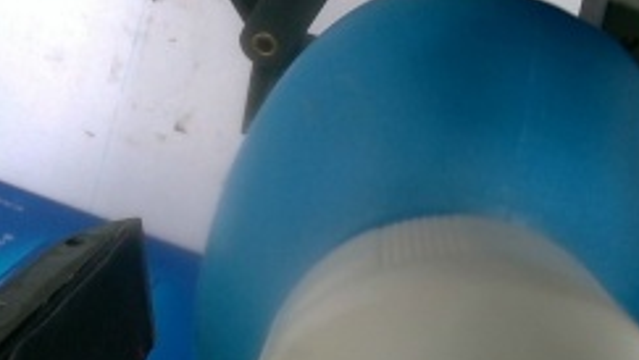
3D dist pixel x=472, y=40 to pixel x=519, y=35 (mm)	6
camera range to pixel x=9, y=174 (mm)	377
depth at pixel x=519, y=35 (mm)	68
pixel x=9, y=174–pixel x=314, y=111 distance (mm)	377
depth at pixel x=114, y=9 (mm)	341
